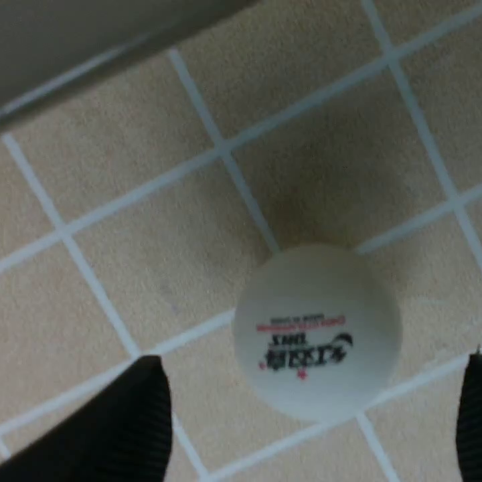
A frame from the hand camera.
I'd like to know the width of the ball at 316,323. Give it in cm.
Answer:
Approx. 4 cm
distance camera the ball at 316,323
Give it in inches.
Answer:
Approx. 5 in
